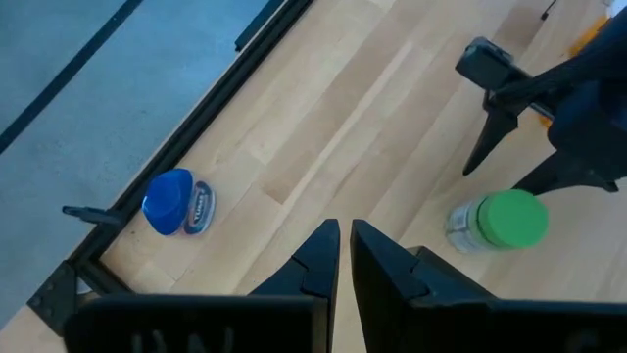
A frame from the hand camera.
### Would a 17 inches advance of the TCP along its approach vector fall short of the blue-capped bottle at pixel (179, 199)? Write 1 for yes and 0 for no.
0

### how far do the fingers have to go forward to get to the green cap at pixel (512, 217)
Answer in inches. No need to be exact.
Around 5 inches.

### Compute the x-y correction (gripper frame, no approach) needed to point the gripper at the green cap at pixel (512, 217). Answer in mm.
Right by 137 millimeters / down by 52 millimeters.

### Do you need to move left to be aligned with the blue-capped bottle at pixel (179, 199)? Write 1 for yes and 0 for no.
1

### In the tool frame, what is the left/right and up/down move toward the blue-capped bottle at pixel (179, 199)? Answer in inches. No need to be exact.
Left by 6 inches / down by 3 inches.

